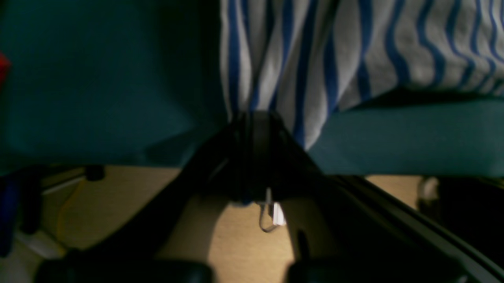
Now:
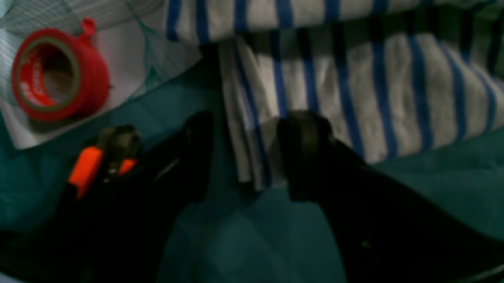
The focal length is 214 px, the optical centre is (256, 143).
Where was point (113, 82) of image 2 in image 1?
out of view
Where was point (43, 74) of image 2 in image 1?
out of view
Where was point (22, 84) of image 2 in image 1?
out of view
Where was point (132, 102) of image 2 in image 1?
out of view
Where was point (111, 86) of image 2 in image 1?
out of view
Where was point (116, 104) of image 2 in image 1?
out of view
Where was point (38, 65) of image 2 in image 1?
out of view
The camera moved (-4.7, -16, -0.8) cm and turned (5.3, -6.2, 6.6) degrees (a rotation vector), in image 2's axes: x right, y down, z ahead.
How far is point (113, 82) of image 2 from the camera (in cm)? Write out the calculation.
In image 1: out of view, so can't triangulate
Depth ~ 12.5 cm
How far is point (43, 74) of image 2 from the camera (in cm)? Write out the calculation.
In image 1: out of view, so can't triangulate
Depth ~ 12.2 cm
